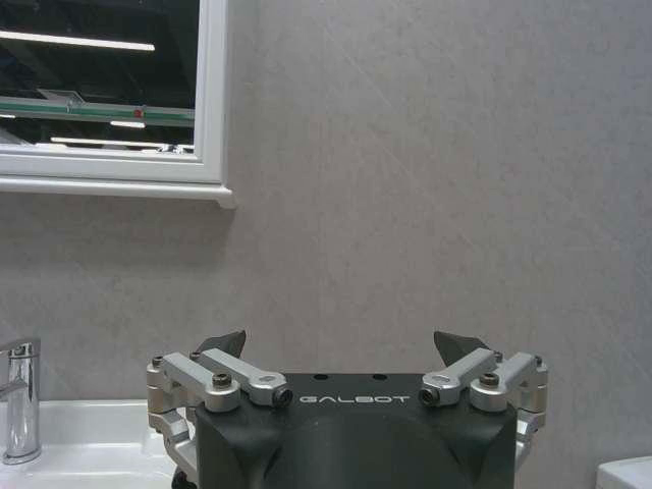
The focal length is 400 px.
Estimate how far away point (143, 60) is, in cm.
64.6
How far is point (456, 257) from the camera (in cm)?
82.9
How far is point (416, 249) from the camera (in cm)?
81.9
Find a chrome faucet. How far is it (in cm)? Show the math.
Position in the image: (21, 414)
Edges: (19, 341), (20, 463)
Span in pixels = sqrt((20 - 19)^2 + (463 - 341)^2) = 122 px
Actual span: about 19.3 cm
Depth = focal length * actual span / span in pixels = 400 * 19.3 / 122 = 63.3 cm
